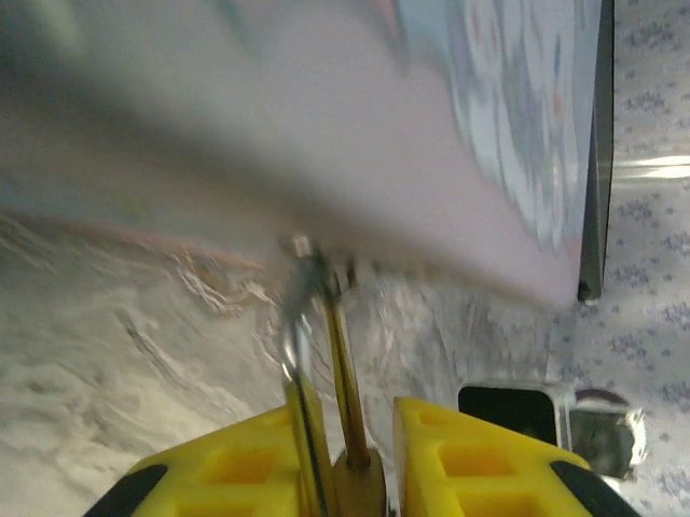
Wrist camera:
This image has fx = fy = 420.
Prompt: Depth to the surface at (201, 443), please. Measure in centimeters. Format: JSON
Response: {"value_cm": 7.1}

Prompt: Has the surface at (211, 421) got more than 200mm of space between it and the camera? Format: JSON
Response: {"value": false}

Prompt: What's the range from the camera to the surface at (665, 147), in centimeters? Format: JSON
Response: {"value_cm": 63.6}

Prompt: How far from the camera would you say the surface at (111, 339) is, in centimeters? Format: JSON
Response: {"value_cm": 8.9}

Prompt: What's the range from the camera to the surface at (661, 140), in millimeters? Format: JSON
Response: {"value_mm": 627}

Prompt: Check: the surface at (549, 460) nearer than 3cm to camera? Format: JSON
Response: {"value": false}

